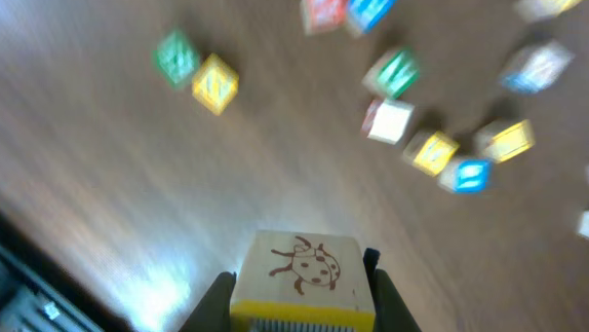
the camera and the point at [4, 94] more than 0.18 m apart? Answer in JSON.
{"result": true}
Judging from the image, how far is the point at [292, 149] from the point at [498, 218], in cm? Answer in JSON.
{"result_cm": 26.1}
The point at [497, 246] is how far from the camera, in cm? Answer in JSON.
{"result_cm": 40.9}
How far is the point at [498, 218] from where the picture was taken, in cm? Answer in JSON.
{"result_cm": 39.9}
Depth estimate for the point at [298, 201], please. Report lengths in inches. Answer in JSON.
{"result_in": 14.2}
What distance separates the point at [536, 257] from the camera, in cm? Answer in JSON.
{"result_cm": 42.1}
